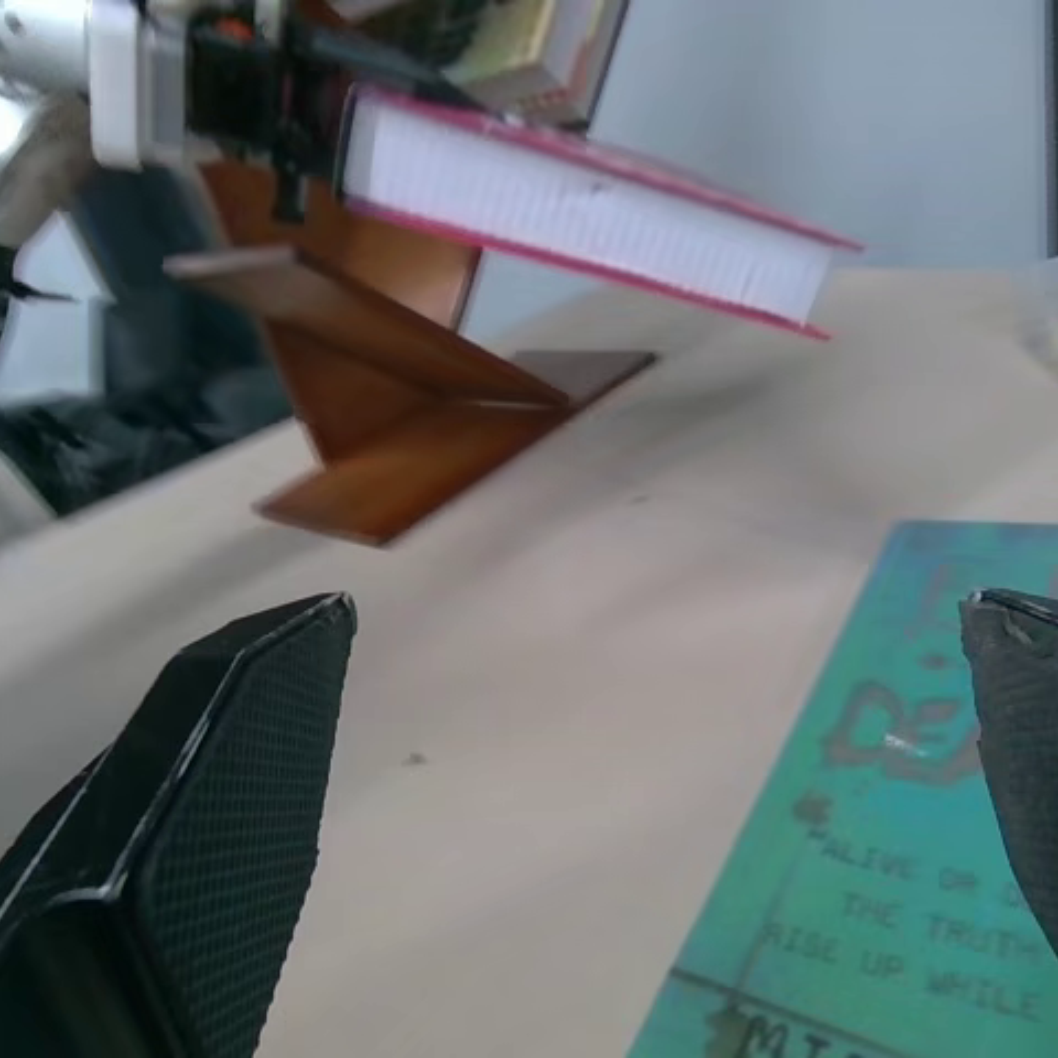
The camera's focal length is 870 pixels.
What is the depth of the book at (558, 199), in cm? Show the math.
True size ≈ 17.7 cm
Edge pixels: (342, 142), (830, 271)
Size in pixels = √((830 − 342)² + (271 − 142)²) = 505 px
Depth = focal length × true size / size in pixels = 870 × 17.7 / 505 = 30.5 cm
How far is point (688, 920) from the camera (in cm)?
26.0
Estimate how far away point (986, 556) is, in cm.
31.8
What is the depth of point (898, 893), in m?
0.214
